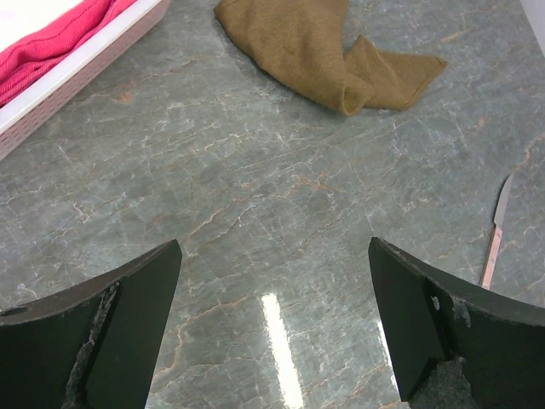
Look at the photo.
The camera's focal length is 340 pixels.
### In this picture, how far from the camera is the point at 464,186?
Approximately 20.8 inches

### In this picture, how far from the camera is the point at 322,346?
Approximately 15.2 inches

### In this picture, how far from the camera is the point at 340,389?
Approximately 15.0 inches

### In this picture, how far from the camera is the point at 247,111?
Approximately 17.1 inches

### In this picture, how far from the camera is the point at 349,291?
Approximately 16.4 inches

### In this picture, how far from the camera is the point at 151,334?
Approximately 4.5 inches

